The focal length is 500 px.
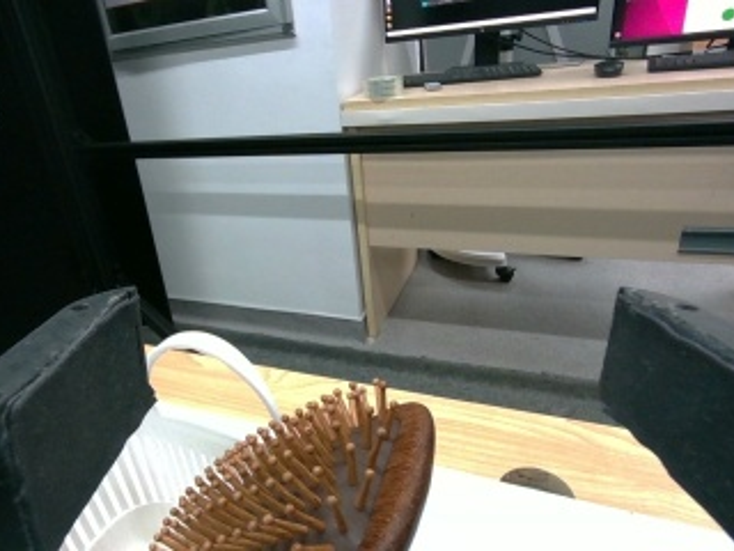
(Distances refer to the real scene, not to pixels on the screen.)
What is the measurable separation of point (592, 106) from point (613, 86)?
91mm

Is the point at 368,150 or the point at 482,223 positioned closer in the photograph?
the point at 368,150

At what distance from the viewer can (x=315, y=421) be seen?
169mm

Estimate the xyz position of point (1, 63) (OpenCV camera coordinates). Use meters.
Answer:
(-0.946, -0.549, 1.204)

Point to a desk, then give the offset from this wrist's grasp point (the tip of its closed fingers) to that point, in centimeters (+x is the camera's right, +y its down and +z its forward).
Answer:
[579,187], offset (50.8, -21.9, 113.0)

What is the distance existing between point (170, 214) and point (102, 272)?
0.32 metres

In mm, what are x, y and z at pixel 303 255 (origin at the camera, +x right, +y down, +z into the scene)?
(-200, -61, 1547)

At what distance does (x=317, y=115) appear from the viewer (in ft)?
4.32

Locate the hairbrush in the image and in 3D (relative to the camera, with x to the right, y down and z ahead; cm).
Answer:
[324, 483], at (-1.3, 6.1, 14.6)

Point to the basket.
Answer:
(127, 487)

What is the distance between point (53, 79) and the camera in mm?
1227

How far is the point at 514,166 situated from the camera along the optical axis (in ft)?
4.14

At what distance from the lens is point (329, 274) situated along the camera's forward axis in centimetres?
154.9

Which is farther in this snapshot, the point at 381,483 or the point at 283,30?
the point at 283,30

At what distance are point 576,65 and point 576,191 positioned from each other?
1.474ft

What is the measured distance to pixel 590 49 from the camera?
1.65 meters

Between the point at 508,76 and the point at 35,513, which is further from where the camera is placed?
the point at 508,76

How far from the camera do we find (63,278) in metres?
1.46

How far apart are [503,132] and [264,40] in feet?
2.34

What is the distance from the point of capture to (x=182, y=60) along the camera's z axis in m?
1.37
